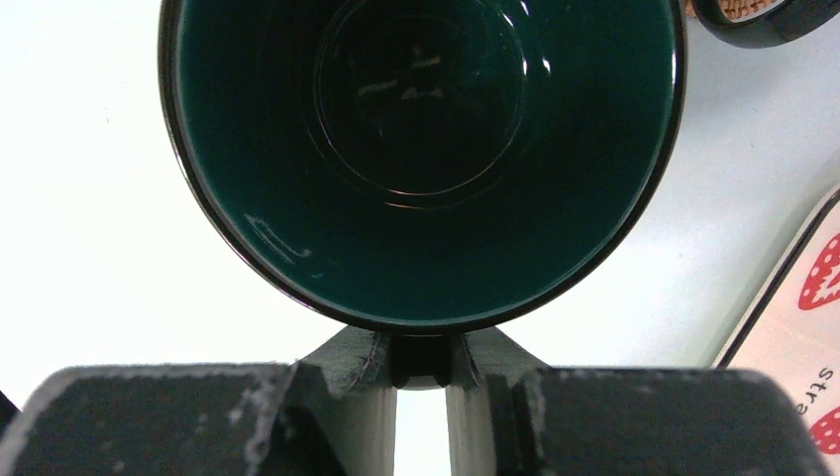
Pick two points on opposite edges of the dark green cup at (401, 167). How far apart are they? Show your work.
Physical size ≈ 10.0 cm
Opposite edges: (182, 167), (664, 167)
Size in the image = 664 − 182 = 482 px
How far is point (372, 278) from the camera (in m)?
0.109
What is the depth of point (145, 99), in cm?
17.9
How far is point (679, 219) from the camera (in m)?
0.237
